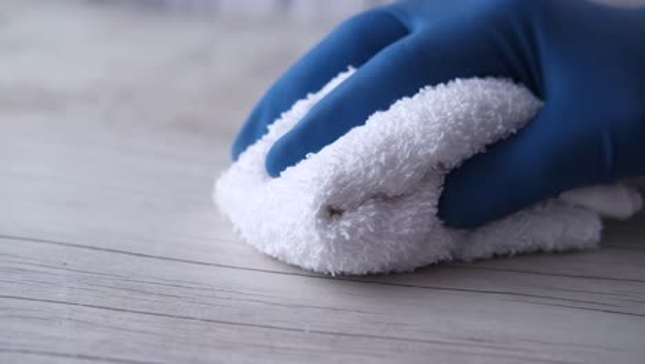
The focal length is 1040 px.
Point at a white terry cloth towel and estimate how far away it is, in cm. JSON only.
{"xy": [400, 189], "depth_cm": 42.1}
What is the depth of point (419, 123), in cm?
42.4
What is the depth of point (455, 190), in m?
0.44
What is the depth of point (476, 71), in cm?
45.8
